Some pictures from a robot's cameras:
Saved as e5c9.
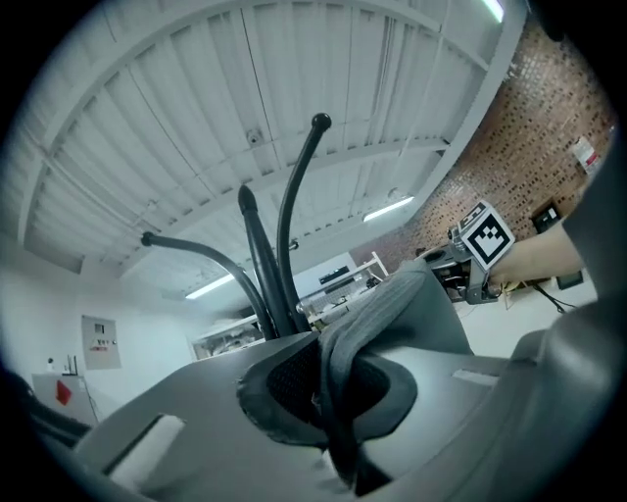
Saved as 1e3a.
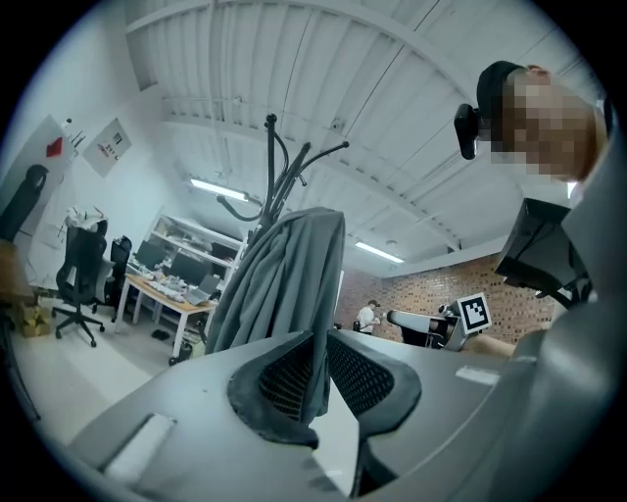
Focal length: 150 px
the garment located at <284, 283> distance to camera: 0.8 ft.
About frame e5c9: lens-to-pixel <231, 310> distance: 12.2 ft.
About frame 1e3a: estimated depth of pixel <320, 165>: 5.3 ft.
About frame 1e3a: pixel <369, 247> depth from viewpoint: 8.8 ft.
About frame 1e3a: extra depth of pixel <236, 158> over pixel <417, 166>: 1.9 ft.
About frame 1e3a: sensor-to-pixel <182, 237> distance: 8.8 ft.
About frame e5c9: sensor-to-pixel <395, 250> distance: 15.3 ft.
